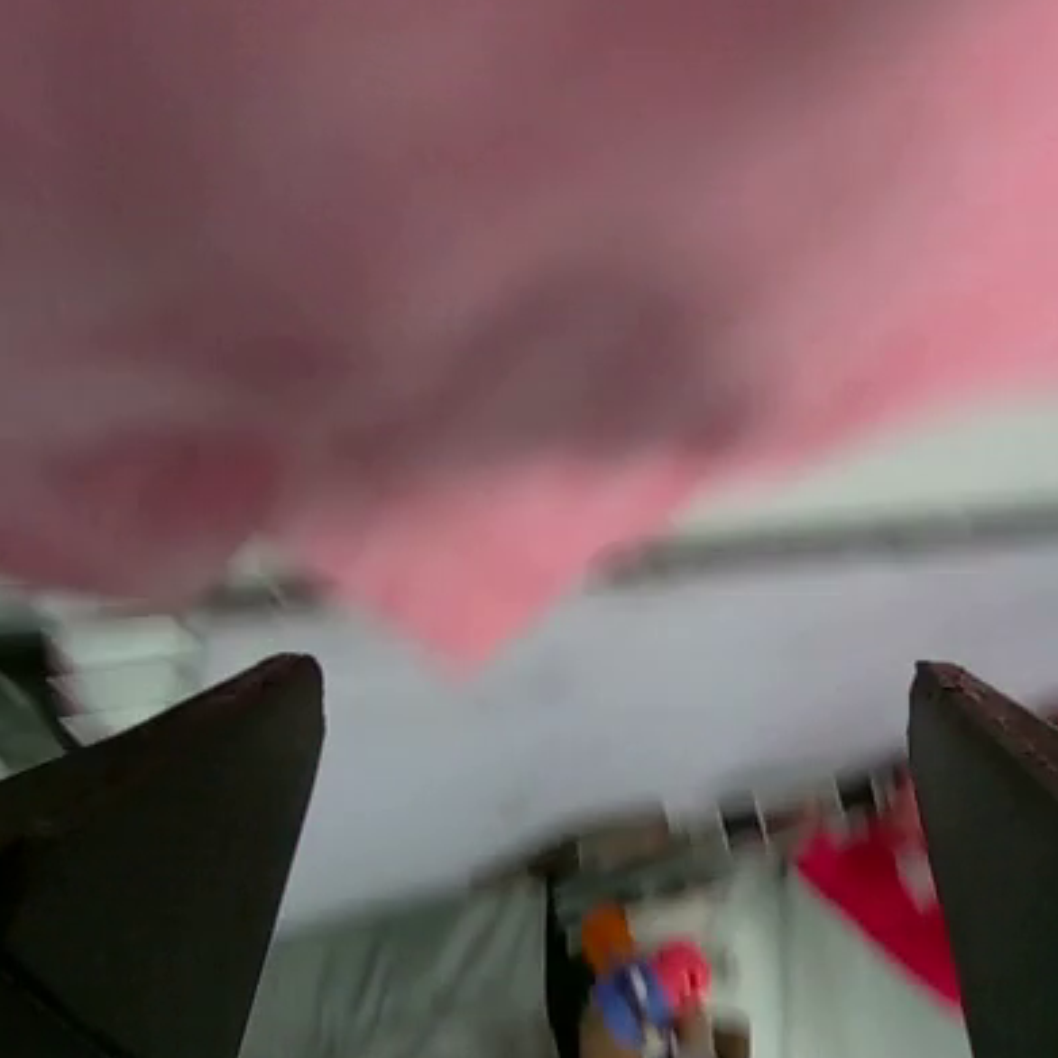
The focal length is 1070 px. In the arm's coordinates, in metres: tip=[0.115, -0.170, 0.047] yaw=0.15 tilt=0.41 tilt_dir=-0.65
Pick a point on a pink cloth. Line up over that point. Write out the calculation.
Pink cloth: pixel (401, 242)
Going straight down, the gripper lands at: (536, 428)
Error right in the picture ≈ -0.011 m
Error up in the picture ≈ 0.048 m
Picture right, in the arm's axes = (cos(yaw), sin(yaw)) = (cos(0.15), sin(0.15)) = (0.989, 0.149)
Picture up, in the arm's axes = (-sin(yaw), cos(yaw)) = (-0.149, 0.989)
Move = error right × picture right + error up × picture up = -0.011 × (0.989, 0.149) + 0.048 × (-0.149, 0.989) = (-0.018, 0.046) m
New position = tip + move = (0.115, -0.170) + (-0.018, 0.046) = (0.097, -0.124) m
Length of the move = √((-0.018)² + 0.046²) = 0.049 m
Lined up before the move (within 0.02 m)? 0.049 ≥ 0.02, so no
